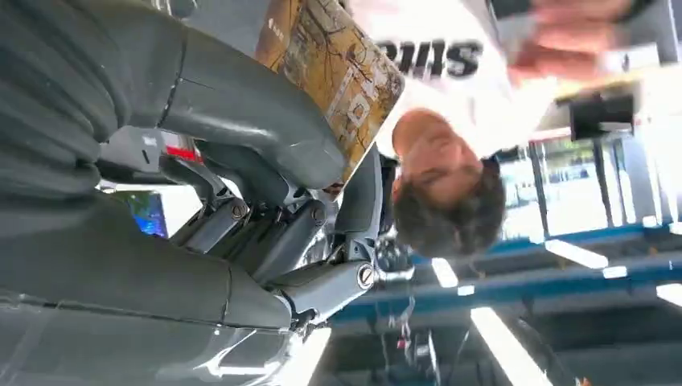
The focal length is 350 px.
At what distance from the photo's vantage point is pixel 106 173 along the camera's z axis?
1.13 m

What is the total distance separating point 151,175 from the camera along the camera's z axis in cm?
124.6

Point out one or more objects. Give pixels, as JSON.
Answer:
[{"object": "card", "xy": [338, 69]}]
